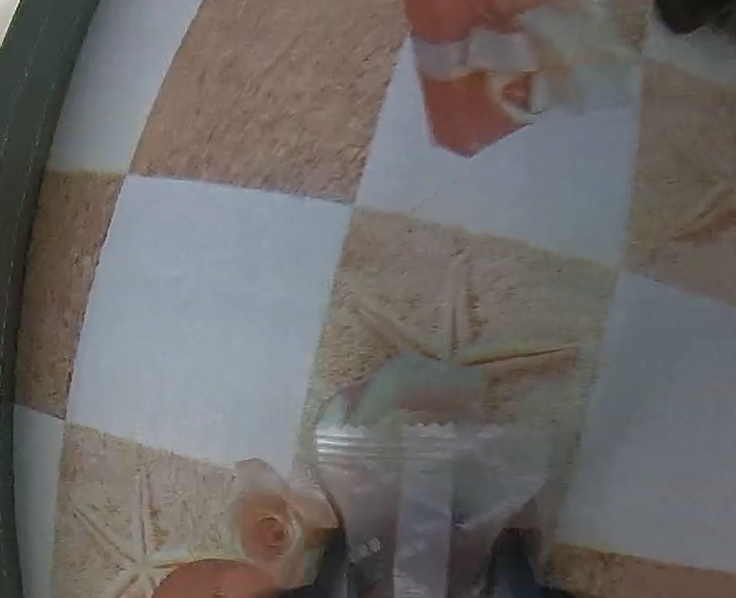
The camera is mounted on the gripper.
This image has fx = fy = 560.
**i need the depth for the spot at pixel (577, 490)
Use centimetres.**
Measured from the camera, the spot at pixel (577, 490) is 11.5 centimetres away.

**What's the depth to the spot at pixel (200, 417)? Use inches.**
The spot at pixel (200, 417) has a depth from the camera of 4.9 inches.

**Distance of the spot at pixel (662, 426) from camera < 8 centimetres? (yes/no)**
no

